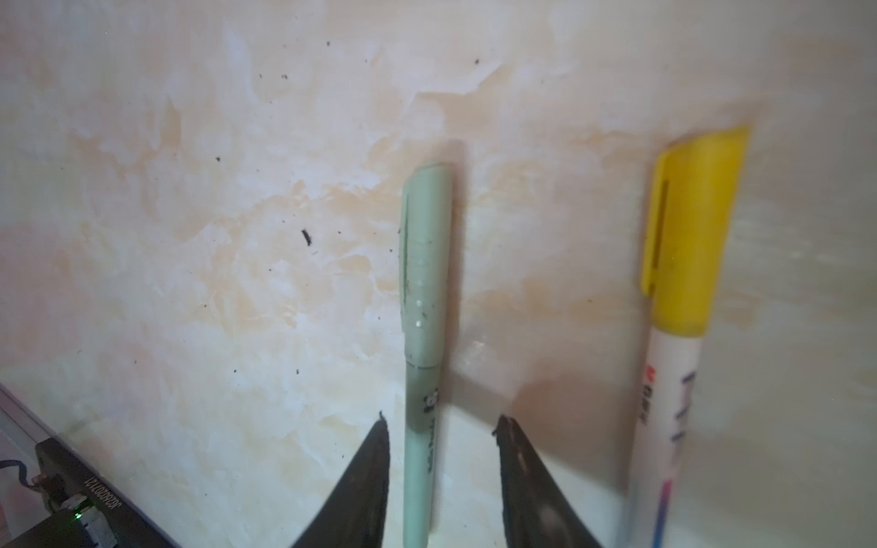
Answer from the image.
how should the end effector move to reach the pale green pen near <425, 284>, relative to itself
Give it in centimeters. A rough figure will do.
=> 0 cm to the left; 4 cm up; 2 cm forward
